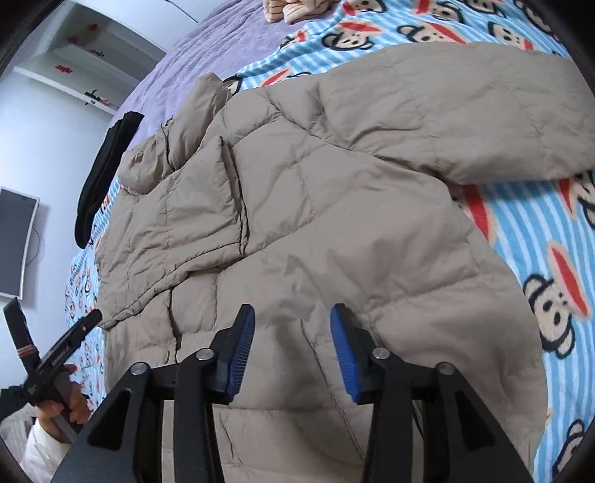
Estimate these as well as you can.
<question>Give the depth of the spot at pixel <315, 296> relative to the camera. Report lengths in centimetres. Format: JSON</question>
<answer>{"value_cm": 12.5}</answer>
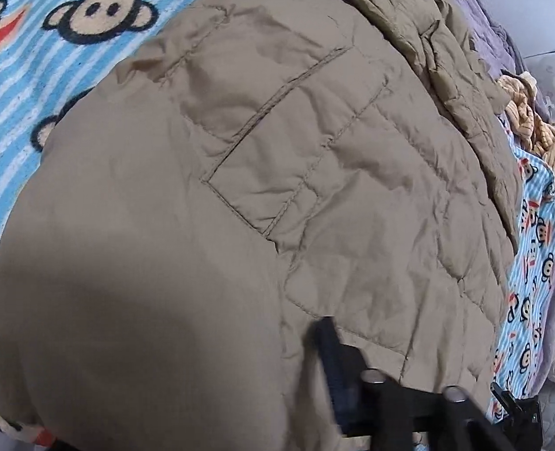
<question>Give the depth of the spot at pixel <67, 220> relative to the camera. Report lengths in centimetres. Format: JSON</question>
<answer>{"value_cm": 7.5}</answer>
